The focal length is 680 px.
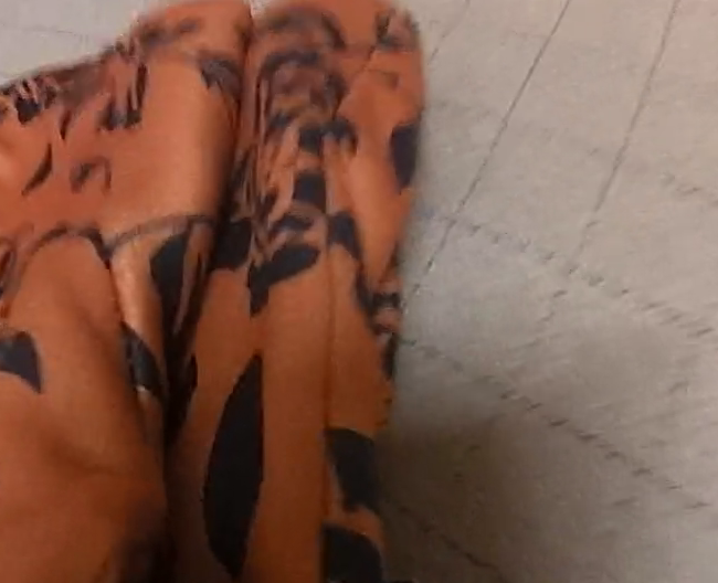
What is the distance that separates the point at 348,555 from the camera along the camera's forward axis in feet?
0.312

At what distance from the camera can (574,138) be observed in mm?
163

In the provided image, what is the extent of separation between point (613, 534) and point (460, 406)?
42mm

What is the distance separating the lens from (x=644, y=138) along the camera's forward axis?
15.5cm

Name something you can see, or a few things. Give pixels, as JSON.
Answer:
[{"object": "garment", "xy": [93, 385]}]

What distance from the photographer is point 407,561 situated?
12.8 centimetres

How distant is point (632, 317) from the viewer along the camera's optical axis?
0.135 meters

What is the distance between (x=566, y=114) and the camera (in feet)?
0.551

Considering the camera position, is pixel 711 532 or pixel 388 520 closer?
pixel 711 532

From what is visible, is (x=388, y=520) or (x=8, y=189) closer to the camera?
(x=388, y=520)

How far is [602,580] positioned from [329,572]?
0.182 ft

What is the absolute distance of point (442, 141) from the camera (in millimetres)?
180

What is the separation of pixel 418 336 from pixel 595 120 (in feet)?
0.242

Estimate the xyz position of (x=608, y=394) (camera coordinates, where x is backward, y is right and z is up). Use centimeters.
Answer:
(-12.9, 5.1, -1.8)

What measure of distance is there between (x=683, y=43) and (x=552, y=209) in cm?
6.8

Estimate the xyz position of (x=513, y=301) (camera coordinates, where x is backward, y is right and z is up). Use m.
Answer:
(-0.148, 0.034, -0.001)

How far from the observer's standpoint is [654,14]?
0.565ft

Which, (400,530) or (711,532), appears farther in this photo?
(400,530)
